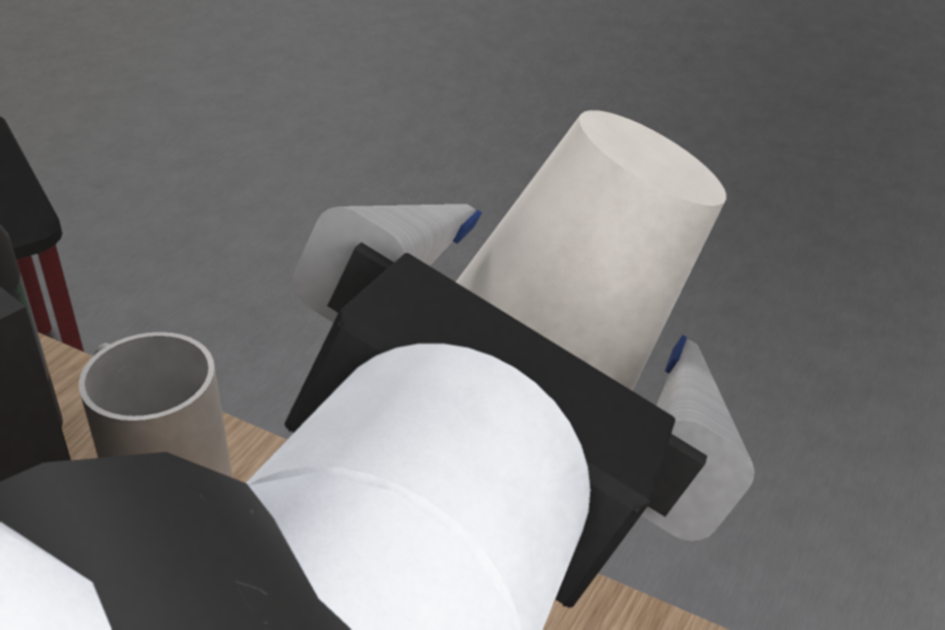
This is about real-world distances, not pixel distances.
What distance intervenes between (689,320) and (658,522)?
6.121ft

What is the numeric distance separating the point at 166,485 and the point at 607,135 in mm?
262

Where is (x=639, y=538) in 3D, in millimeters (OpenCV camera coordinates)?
(264, 354, 1745)

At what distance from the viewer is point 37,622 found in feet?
0.474

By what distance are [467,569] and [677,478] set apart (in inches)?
5.50

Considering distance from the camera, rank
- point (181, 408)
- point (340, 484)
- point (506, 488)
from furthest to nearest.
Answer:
point (181, 408) → point (506, 488) → point (340, 484)

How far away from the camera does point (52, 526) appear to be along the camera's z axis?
0.552 feet

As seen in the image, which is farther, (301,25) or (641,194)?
(301,25)

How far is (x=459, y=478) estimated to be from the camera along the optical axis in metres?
0.228

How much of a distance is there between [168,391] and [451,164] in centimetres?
203.4

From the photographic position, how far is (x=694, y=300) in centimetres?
222.8

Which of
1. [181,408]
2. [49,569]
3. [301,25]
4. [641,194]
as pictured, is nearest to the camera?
[49,569]

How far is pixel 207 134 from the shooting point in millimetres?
2707

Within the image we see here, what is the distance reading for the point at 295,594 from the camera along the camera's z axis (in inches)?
7.04

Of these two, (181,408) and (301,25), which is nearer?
(181,408)

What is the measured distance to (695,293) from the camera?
88.41 inches

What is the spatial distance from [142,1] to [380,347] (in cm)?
331.9

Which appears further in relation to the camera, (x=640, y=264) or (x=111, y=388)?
(x=111, y=388)

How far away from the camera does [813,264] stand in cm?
233.4

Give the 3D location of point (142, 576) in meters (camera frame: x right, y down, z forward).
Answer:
(-0.049, 0.039, 0.164)

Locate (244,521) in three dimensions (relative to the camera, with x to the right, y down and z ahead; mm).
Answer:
(-40, 36, 191)

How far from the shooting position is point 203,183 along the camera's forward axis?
2532mm

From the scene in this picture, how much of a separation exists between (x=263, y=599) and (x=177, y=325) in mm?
2037
